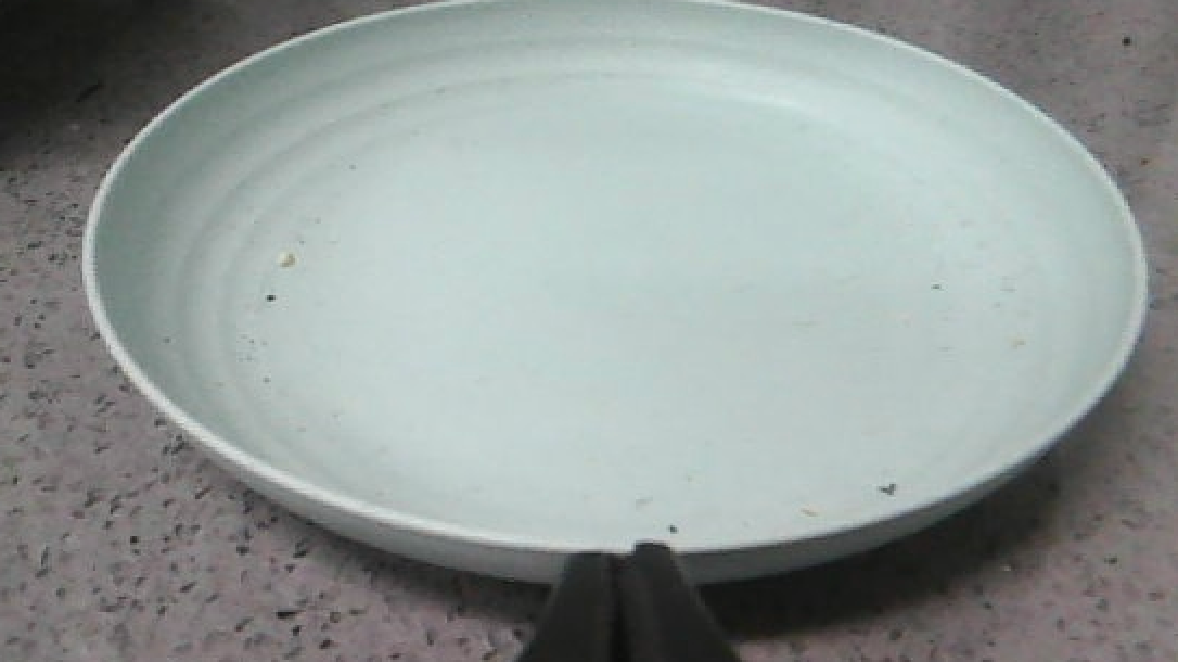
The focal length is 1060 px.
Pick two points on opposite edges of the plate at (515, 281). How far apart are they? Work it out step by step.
Actual size ≈ 18.4 cm
Edge pixels: (85, 279), (1144, 292)
Size in pixels = √((1144 − 85)² + (292 − 279)²) = 1059 px
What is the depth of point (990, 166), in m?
0.25
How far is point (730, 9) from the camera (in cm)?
29.3
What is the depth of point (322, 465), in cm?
18.6
